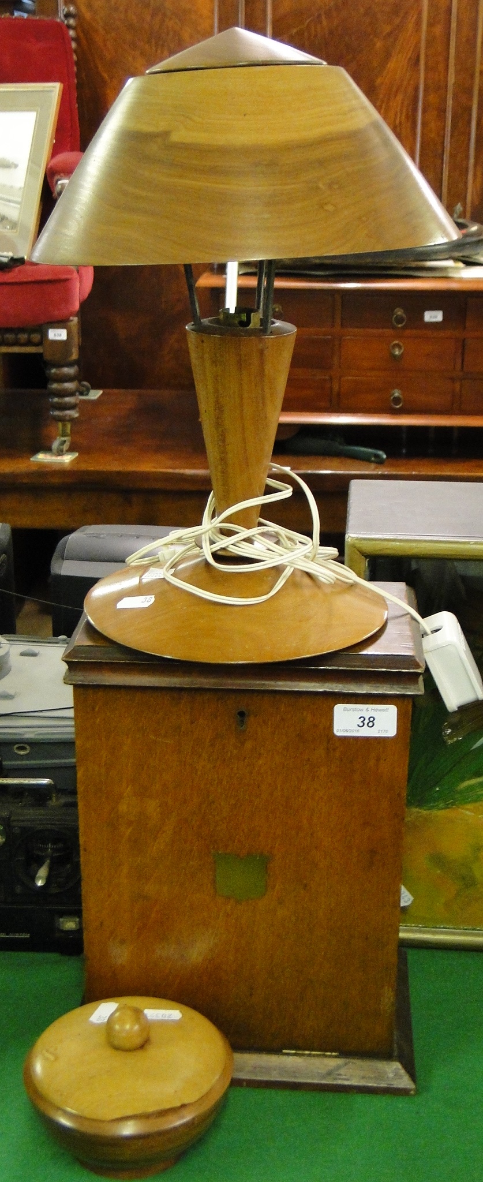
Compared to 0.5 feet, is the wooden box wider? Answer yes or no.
Yes

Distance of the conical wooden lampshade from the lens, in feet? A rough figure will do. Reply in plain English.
4 feet from the camera.

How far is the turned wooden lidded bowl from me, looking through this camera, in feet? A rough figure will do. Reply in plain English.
Maybe 4 feet.

